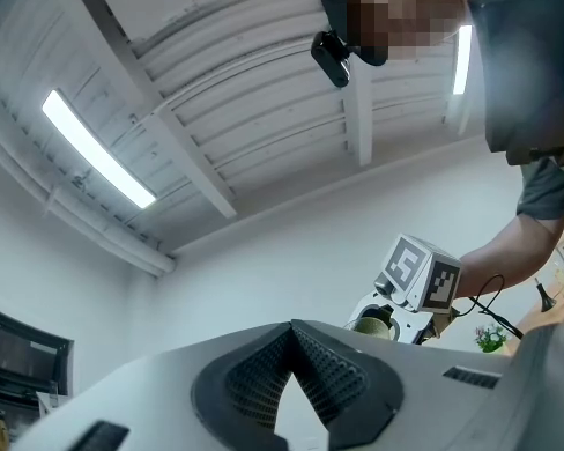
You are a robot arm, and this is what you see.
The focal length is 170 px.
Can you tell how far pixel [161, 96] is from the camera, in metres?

0.978 metres

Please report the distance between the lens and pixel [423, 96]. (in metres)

1.195 metres

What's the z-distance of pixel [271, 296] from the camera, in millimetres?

1366 millimetres

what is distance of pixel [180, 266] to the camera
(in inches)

75.9 inches

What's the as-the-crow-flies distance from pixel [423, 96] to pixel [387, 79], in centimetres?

53.4 centimetres

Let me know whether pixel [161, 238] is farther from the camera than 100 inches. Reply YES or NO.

NO

